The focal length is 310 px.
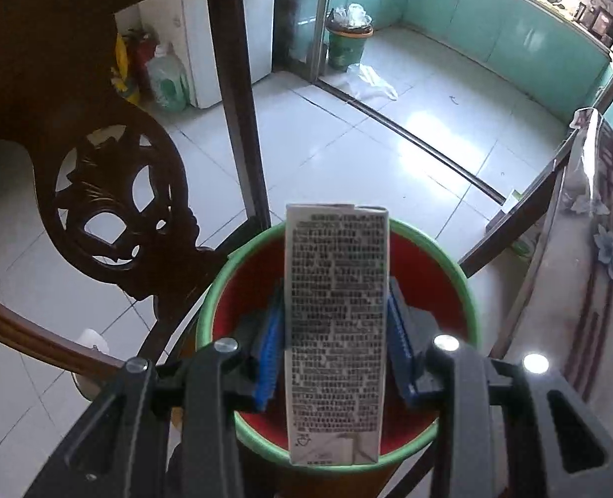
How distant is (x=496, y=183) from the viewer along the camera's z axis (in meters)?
1.220

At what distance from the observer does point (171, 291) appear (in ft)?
1.235

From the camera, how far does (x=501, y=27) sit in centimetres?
145.7

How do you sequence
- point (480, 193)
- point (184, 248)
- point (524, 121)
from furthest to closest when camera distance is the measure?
point (524, 121) > point (480, 193) > point (184, 248)

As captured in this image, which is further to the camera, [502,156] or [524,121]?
[524,121]

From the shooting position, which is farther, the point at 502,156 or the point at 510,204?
the point at 502,156

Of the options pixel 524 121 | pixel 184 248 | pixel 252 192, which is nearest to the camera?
pixel 184 248

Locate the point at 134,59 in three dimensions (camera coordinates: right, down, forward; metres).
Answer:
(-0.897, -0.895, 1.135)

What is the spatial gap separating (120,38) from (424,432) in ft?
5.642

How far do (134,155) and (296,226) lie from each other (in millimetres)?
229

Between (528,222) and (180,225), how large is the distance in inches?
28.55

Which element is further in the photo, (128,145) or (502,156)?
(502,156)

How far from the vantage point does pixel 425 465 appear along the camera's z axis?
0.164 meters

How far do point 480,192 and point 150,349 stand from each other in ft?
4.376

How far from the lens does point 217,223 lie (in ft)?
3.432

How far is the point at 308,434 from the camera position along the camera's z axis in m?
0.101

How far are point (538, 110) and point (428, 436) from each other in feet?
8.033

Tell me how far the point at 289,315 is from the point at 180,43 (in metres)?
1.369

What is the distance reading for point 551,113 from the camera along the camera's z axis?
1.638 meters

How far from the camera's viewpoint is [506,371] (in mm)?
67

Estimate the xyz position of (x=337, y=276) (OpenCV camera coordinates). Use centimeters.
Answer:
(1.0, 0.9, 10.1)

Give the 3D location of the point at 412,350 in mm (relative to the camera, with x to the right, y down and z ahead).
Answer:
(28, 28, 77)

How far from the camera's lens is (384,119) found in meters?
1.356
